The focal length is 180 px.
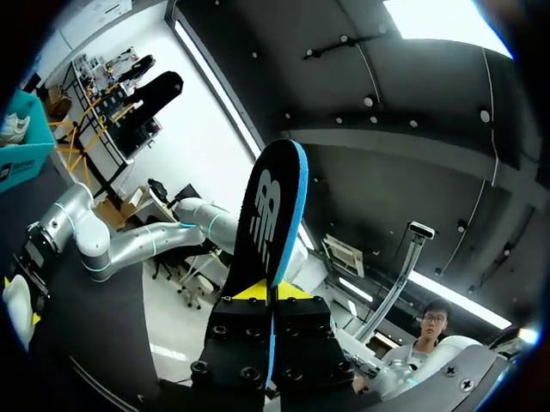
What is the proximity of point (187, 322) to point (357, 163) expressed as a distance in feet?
11.035

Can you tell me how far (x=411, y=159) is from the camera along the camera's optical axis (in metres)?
1.724

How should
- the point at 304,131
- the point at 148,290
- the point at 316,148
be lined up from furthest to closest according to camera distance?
the point at 316,148 > the point at 304,131 > the point at 148,290

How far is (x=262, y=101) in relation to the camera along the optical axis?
109.93 inches

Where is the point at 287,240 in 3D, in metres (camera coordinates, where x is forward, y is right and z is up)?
(0.102, 0.008, -0.017)

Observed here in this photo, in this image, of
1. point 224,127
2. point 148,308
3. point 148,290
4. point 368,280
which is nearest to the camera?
point 148,308

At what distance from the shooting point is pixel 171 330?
1.424m

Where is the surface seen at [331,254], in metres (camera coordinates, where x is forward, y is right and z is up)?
(4.163, 1.396, -1.064)

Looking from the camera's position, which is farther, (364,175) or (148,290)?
(364,175)

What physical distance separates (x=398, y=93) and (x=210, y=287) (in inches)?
140.23

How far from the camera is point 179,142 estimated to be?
2545mm

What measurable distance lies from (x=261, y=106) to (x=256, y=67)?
2.601 feet

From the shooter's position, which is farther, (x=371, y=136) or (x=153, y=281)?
(x=153, y=281)

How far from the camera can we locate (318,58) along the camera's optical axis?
5.588ft

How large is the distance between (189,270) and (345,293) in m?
4.802

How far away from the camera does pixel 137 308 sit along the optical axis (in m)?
0.451

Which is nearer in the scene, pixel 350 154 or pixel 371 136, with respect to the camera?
pixel 371 136

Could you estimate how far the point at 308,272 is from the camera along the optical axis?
16.040 ft

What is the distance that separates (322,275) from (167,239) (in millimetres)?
5342

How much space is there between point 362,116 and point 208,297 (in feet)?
12.835

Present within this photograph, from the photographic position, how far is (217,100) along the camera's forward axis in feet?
8.771

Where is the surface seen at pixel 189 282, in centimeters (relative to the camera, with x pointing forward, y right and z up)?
(279.5, -148.9, -128.0)

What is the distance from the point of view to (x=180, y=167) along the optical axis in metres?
2.690
